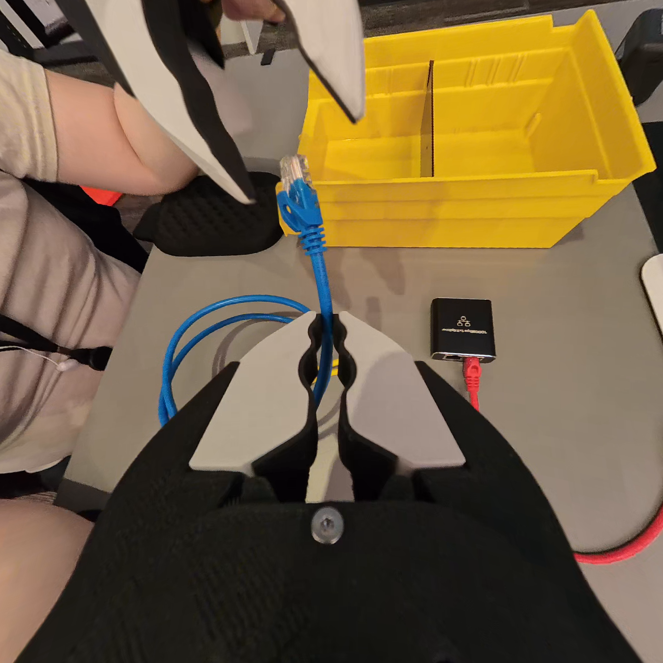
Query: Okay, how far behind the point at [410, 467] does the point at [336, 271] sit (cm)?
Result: 25.7 centimetres.
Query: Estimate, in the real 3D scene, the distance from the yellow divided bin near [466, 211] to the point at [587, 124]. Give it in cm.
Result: 13.8 centimetres.
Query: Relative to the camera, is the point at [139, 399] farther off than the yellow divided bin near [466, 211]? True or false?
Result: True.
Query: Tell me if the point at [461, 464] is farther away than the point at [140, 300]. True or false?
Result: False.
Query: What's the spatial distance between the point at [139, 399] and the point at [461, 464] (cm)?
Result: 33.3 centimetres.
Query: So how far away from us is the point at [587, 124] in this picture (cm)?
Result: 25.3 centimetres.
